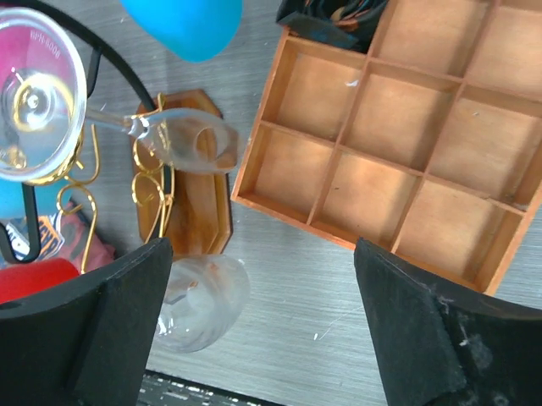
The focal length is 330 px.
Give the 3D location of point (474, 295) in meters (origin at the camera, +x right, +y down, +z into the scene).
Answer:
(0.053, 0.023, 0.084)

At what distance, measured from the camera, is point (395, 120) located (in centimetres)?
33.9

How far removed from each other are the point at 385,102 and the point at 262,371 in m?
0.348

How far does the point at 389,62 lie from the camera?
301mm

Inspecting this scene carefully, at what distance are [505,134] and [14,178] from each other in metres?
0.372

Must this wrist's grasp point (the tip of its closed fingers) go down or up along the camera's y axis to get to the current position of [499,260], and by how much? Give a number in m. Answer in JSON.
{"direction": "down", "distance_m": 0.028}

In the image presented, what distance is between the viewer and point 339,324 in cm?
37.7

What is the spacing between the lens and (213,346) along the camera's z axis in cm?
43.8

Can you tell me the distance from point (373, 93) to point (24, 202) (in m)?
0.329

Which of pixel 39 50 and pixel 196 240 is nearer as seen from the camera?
pixel 39 50

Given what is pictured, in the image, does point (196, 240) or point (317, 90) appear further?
point (196, 240)

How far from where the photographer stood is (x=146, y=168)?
1.420ft

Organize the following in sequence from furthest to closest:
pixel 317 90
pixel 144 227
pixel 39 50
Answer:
1. pixel 144 227
2. pixel 317 90
3. pixel 39 50

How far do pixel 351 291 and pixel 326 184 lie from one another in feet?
0.406

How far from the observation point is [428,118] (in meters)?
0.328

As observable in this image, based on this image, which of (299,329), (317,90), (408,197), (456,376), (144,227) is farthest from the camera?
(144,227)

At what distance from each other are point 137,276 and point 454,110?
1.014 ft

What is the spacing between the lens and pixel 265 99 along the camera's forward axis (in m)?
0.335

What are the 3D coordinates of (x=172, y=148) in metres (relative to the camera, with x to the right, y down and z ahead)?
(-0.067, -0.042, 0.236)

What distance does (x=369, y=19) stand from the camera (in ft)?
0.938

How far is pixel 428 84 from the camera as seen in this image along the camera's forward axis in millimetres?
319

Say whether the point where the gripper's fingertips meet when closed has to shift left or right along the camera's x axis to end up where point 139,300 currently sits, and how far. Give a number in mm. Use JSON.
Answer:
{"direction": "left", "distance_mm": 41}

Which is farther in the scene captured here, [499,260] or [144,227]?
[144,227]

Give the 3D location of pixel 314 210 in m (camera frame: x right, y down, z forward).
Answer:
(0.048, 0.003, 0.332)

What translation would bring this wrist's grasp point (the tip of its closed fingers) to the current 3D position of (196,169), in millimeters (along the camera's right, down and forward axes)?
(-55, -49, 125)

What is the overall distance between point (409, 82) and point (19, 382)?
0.364m

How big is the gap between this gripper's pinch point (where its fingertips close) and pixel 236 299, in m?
0.133
